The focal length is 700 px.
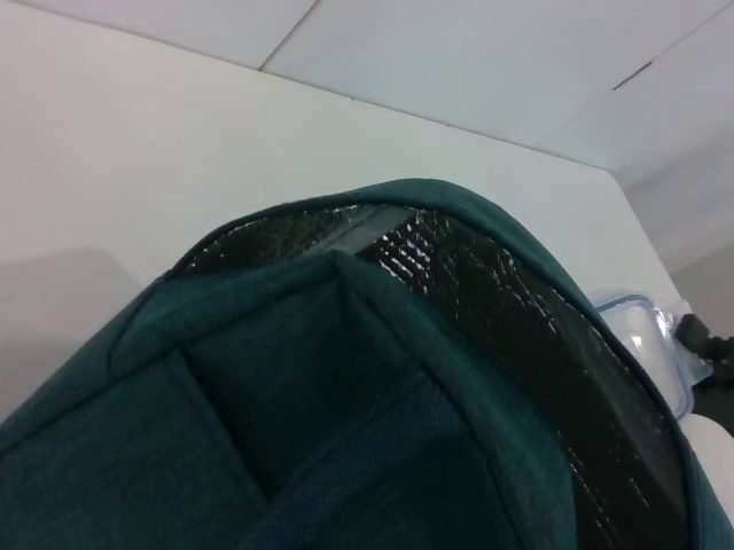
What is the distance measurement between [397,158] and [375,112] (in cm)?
4.4

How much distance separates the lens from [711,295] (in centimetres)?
168.7

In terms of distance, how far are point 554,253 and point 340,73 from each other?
30.0 centimetres

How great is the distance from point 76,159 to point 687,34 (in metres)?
0.56

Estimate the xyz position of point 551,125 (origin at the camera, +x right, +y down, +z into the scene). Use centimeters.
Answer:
(19.9, -16.0, 73.2)

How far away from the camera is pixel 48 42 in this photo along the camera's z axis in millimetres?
380

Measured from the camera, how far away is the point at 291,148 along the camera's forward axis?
0.49m

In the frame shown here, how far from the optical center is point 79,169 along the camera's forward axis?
357 mm

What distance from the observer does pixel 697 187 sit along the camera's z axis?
1.12 m

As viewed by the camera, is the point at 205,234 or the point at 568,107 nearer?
the point at 205,234

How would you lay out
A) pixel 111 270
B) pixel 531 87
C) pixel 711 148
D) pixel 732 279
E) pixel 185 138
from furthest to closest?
pixel 732 279
pixel 711 148
pixel 531 87
pixel 185 138
pixel 111 270

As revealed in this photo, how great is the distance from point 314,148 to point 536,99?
0.873 feet

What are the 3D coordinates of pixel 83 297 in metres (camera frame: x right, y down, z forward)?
(-0.128, 0.009, 0.325)

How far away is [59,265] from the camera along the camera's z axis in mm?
324

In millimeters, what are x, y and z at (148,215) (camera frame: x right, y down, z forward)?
(-112, -33, 374)

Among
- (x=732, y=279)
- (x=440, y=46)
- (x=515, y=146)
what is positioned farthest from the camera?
(x=732, y=279)

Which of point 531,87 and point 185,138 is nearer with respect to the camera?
point 185,138

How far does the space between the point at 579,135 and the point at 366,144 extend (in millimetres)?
333

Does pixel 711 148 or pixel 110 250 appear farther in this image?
pixel 711 148

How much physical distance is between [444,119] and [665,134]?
36.9 cm

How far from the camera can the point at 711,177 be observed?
1.10 m

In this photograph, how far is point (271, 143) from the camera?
1.553 ft

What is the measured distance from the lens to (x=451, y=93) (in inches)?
23.88
